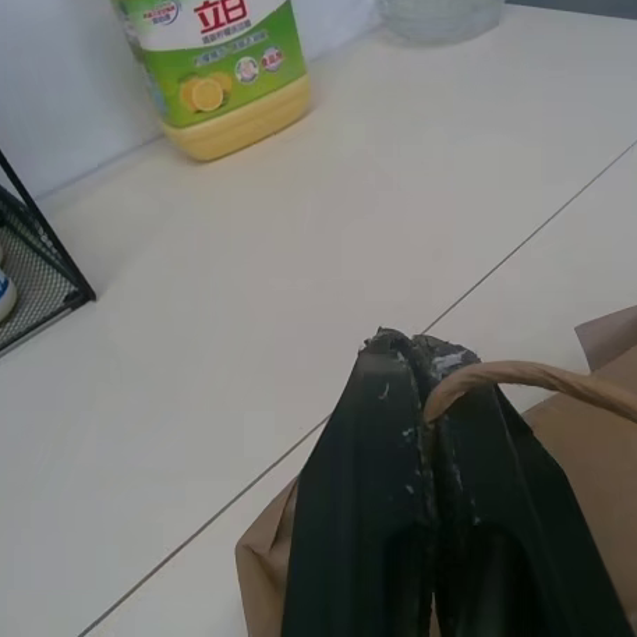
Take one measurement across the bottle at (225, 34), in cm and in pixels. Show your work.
Actual size ≈ 13.8 cm
Opposite edges: (144, 69), (291, 7)
Apparent size = √((291 − 144)² + (69 − 7)²) = 160 px
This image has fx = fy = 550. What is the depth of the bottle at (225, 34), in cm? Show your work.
Distance = focal length × actual size / apparent size = 550 × 13.8 / 160 = 47.4 cm
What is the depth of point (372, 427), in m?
0.07
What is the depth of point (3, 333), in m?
0.38
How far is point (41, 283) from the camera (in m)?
0.41
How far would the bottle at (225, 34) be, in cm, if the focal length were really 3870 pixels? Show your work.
Distance = focal length × actual size / apparent size = 3870 × 13.8 / 160 = 333.8 cm
